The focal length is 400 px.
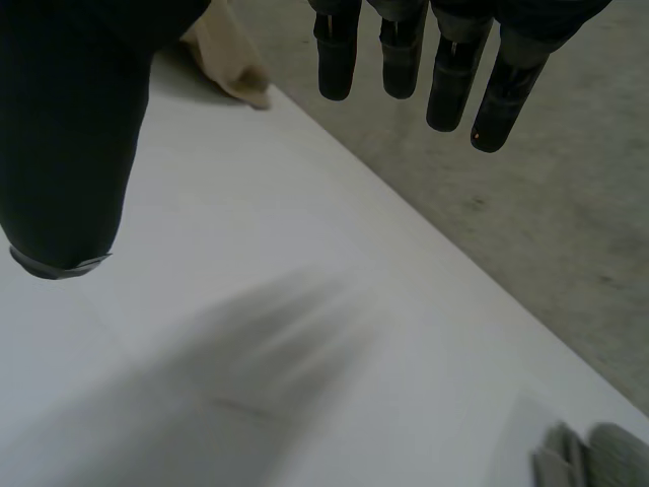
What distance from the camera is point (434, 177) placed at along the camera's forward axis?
0.653 m

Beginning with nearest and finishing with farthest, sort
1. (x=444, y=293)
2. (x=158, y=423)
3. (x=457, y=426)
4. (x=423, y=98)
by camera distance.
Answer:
(x=158, y=423), (x=457, y=426), (x=444, y=293), (x=423, y=98)

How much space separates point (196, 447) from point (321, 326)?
137 millimetres

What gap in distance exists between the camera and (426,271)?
50.5 centimetres

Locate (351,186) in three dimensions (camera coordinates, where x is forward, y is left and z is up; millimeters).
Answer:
(585, -44, 79)

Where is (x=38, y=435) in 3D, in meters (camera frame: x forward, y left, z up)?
(0.164, 0.118, -0.081)

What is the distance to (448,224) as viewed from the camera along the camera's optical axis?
2.147 ft

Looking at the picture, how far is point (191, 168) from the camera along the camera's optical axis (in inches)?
14.86

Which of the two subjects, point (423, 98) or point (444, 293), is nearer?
point (444, 293)

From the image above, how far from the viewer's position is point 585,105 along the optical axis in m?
0.530

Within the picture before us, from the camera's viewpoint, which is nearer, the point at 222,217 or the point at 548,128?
the point at 222,217

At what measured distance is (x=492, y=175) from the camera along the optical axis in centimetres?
60.7

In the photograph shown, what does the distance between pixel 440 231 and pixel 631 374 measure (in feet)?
1.089

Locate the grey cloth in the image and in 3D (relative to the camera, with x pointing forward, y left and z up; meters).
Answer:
[598, 450], at (0.324, -0.228, -0.173)

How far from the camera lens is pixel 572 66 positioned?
1.738 ft

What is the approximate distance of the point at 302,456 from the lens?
0.731ft

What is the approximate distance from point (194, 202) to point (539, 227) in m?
0.496

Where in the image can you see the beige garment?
(228, 56)

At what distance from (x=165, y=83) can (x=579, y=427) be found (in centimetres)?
61.0
